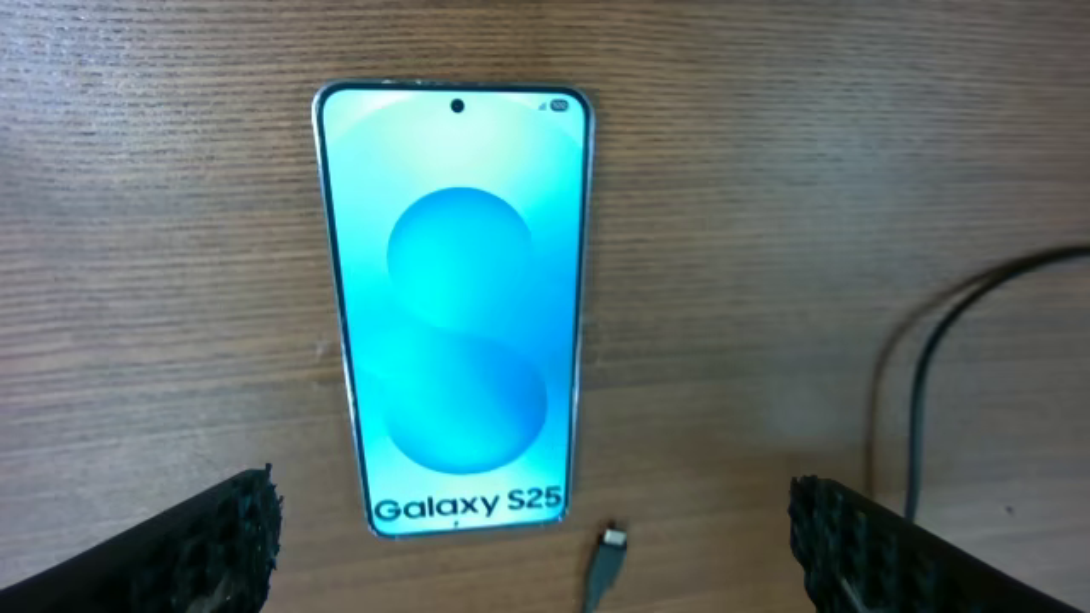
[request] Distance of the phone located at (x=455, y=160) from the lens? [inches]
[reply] 5.7 inches
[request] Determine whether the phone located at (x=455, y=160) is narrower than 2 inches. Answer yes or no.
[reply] No
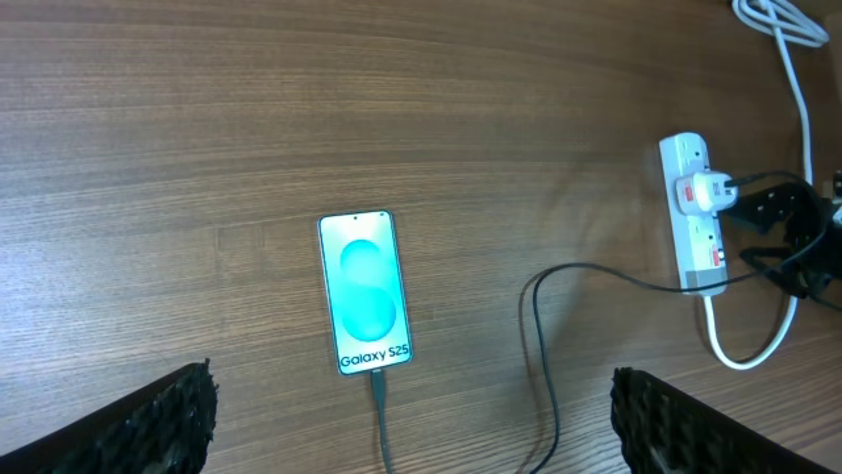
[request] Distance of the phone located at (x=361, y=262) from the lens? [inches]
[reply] 15.7 inches
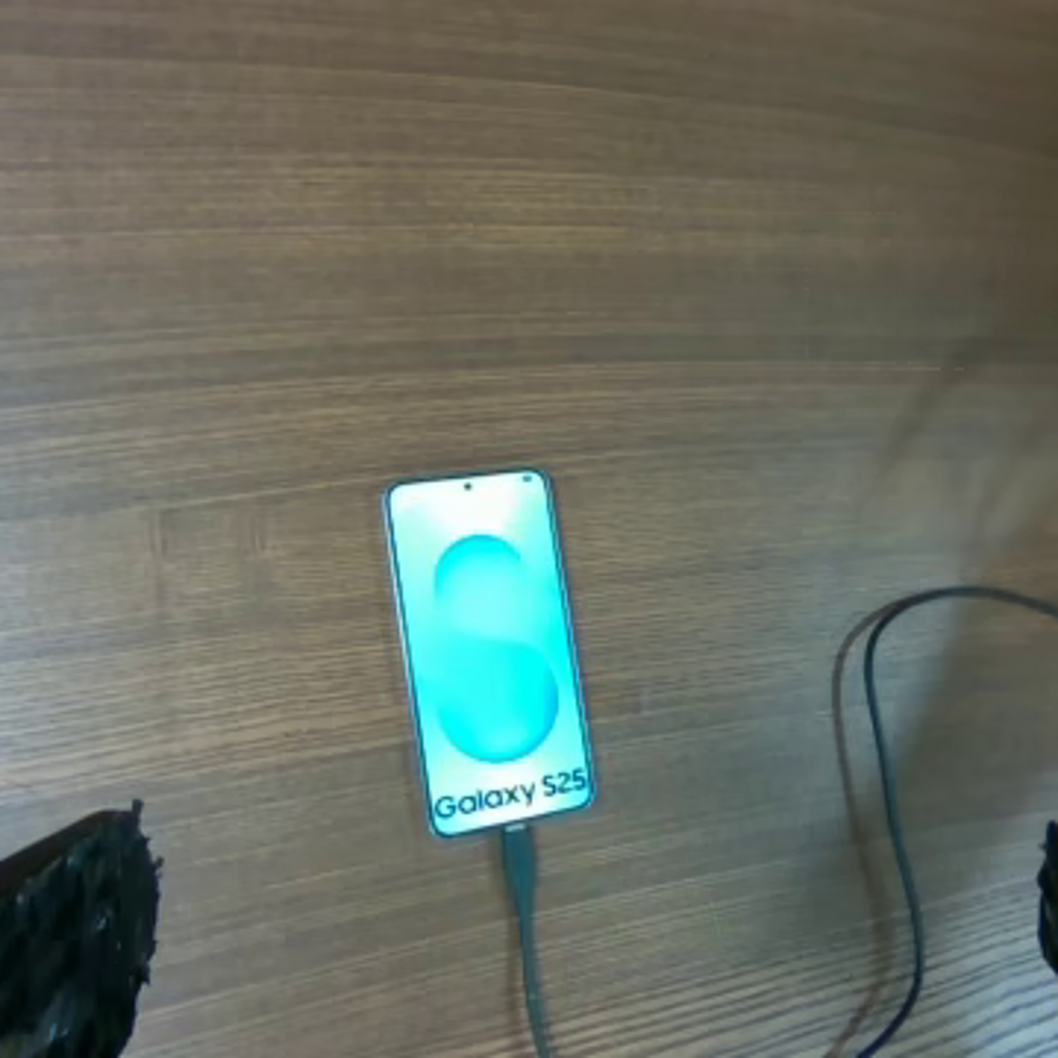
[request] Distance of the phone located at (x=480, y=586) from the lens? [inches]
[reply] 15.7 inches
